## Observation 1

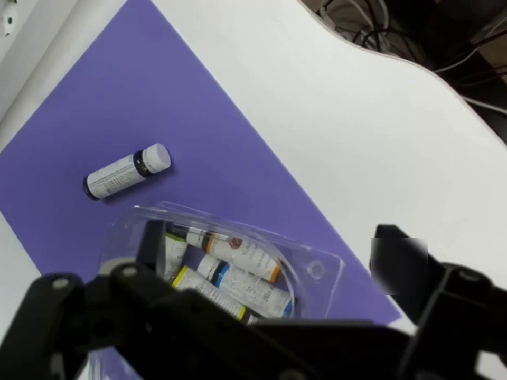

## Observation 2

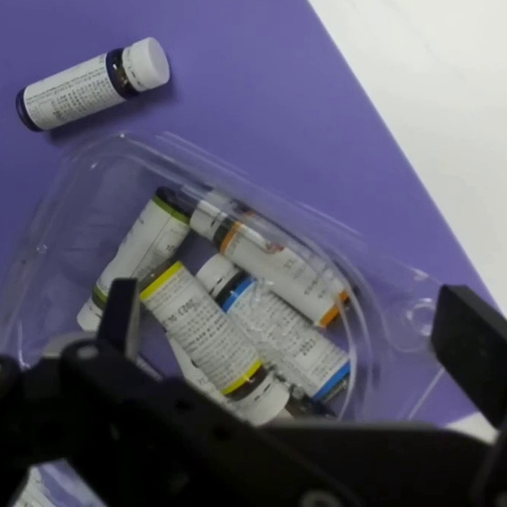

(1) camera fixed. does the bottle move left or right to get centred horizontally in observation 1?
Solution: right
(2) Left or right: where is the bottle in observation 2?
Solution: left
